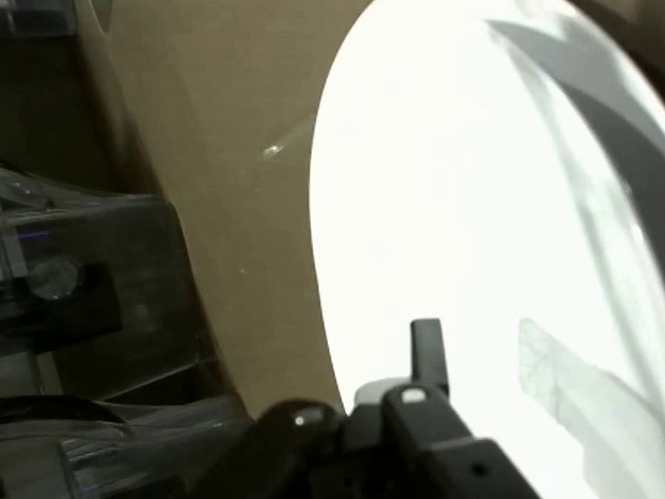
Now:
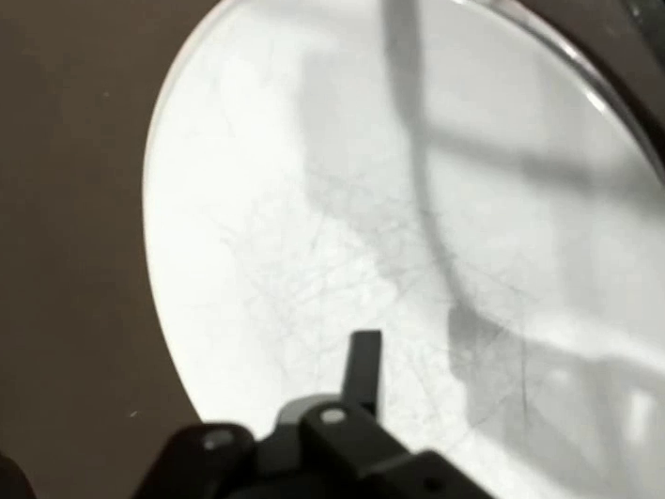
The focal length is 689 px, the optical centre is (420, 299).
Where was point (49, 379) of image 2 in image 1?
[280, 354]
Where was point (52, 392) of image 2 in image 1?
[281, 365]
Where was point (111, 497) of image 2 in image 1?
hidden
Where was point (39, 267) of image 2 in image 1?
[280, 255]
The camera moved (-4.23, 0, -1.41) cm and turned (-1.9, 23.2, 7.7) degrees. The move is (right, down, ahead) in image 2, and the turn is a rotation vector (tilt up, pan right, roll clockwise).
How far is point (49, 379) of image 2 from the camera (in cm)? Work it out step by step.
Same point in image 1: (280, 354)
Lens distortion: small
With the camera's turn undone = (280, 354) rotated by (1.9, -23.2, -7.7) degrees = (-45, 382)
Disparity in x = -45 - 49 = -94 px
Pixels from centre = -45 - 420 = -465 px
Depth = (focal length × move right - pixels from centre × move ahead) / disparity = (689 × (-4.23) - (-465) × (-1.41)) / (-94) = (-2914.47 - 655.65) / (-94) = -3570.12 / (-94) = 38.0 cm
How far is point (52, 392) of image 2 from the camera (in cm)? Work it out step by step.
Same point in image 1: (281, 365)
Lens distortion: small
With the camera's turn undone = (281, 365) rotated by (1.9, -23.2, -7.7) degrees = (-42, 394)
Disparity in x = -42 - 52 = -94 px
Pixels from centre = -42 - 420 = -462 px
Depth = (focal length × move right - pixels from centre × move ahead) / disparity = (689 × (-4.23) - (-462) × (-1.41)) / (-94) = (-2914.47 - 651.42) / (-94) = -3565.89 / (-94) = 37.9 cm
